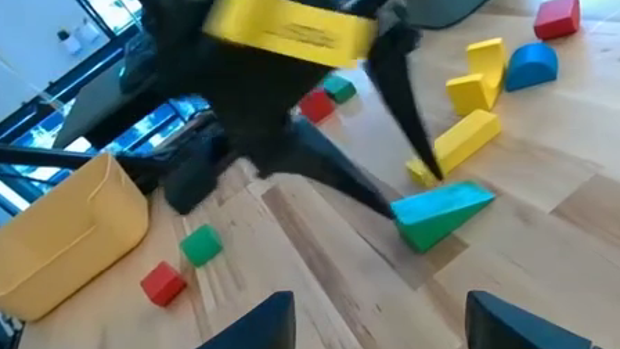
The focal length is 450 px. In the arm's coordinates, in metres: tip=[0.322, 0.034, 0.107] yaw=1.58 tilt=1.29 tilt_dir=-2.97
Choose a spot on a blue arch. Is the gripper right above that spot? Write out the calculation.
Blue arch: at (529, 65)
Spot straight below the gripper: below the picture
Offset right in the picture ≈ 0.097 m
Offset up in the picture ≈ 0.272 m
Picture right, in the arm's axes = (cos(yaw), sin(yaw)) = (cos(1.58), sin(1.58)) = (-0.009, 1.000)
Picture up, in the arm's axes = (-sin(yaw), cos(yaw)) = (-1.000, -0.009)
Move = offset right × picture right + offset up × picture up = 0.097 × (-0.009, 1.000) + 0.272 × (-1.000, -0.009) = (-0.273, 0.095) m
Goal = tip + move = (0.322, 0.034) + (-0.273, 0.095) = (0.049, 0.129) m
Distance to move = √((-0.273)² + 0.095²) = 0.289 m
Lined up (within 0.02 m)? 0.289 ≥ 0.02, so no
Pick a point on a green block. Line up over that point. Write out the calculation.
Green block: at (440, 212)
Spot straight below the gripper: below the picture
Offset right in the picture ≈ 0.001 m
Offset up in the picture ≈ 0.151 m
Picture right, in the arm's axes = (cos(yaw), sin(yaw)) = (cos(1.58), sin(1.58)) = (-0.009, 1.000)
Picture up, in the arm's axes = (-sin(yaw), cos(yaw)) = (-1.000, -0.009)
Move = offset right × picture right + offset up × picture up = 0.001 × (-0.009, 1.000) + 0.151 × (-1.000, -0.009) = (-0.151, 0.000) m
Goal = tip + move = (0.322, 0.034) + (-0.151, 0.000) = (0.171, 0.034) m
Distance to move = √((-0.151)² + 0.000²) = 0.151 m
Lined up before the move (within 0.02 m)? 0.151 ≥ 0.02, so no
